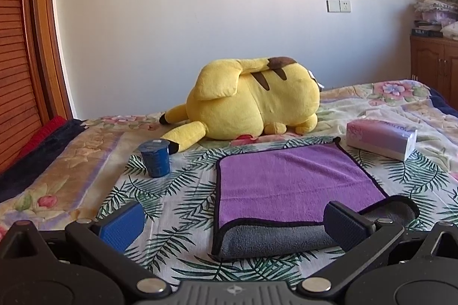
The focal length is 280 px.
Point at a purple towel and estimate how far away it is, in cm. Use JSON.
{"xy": [274, 196], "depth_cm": 45.0}
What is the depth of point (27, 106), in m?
0.69
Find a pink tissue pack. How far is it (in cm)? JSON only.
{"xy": [386, 138], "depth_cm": 52.3}
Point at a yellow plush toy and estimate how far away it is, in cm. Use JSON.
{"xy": [247, 96], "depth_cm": 73.7}
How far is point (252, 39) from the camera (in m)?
1.64
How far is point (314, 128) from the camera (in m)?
0.79
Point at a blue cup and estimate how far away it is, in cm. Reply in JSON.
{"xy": [155, 150], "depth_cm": 53.4}
